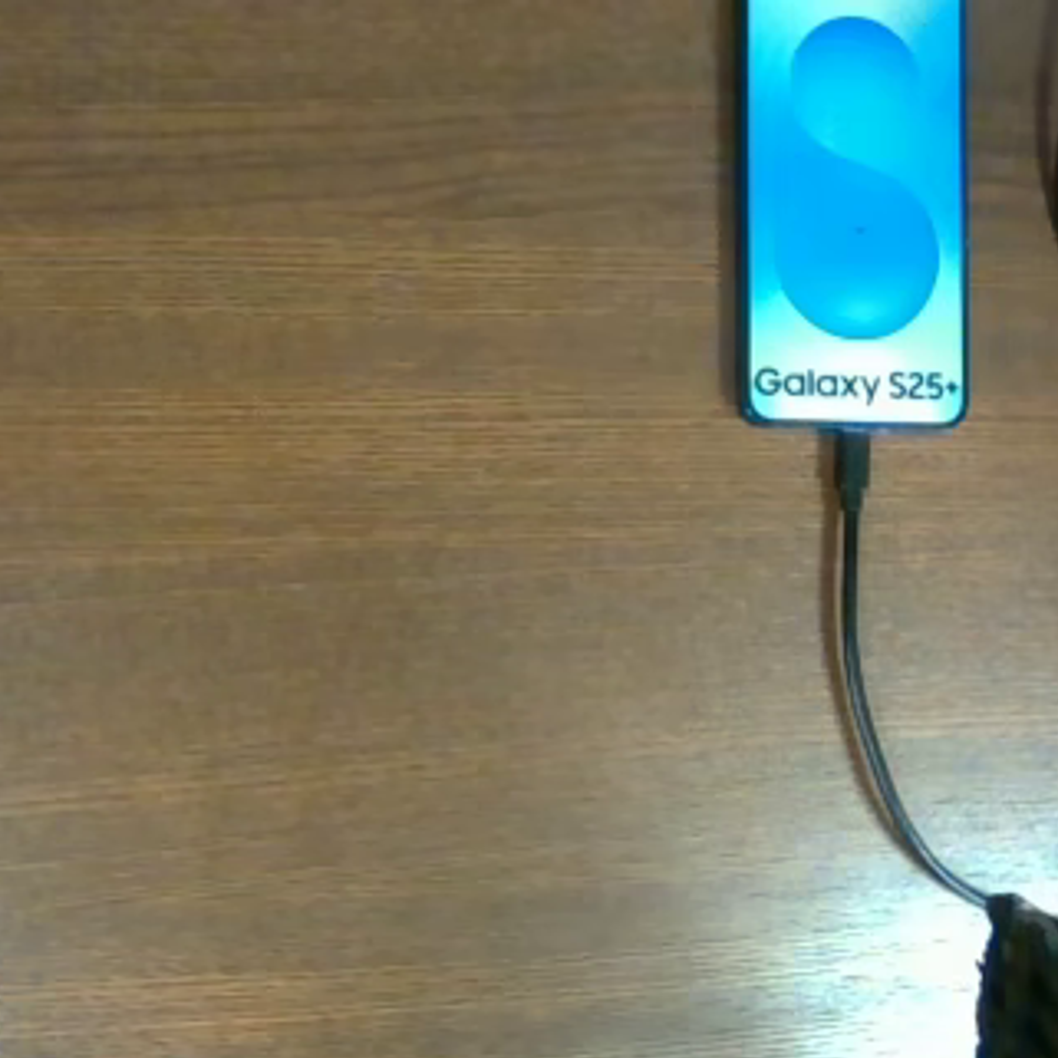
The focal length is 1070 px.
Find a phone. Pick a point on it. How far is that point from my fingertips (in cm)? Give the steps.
Where the fingertips would meet: pixel (468, 974), depth ≈ 9.5 cm
Phone: pixel (855, 64), depth ≈ 33.3 cm
Forward = object depth − fingertip depth = 33.3 − 9.5 = 23.8 cm
Right of the fingertips ≈ 11.9 cm
Down from the fingertips ≈ -20.0 cm
Total distance = √(forward² + right² + down²) = √(23.8² + 11.9² + (-20.0)²) = 33.3 cm
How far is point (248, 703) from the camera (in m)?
0.31
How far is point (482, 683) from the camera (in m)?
0.32
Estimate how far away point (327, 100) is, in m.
0.32
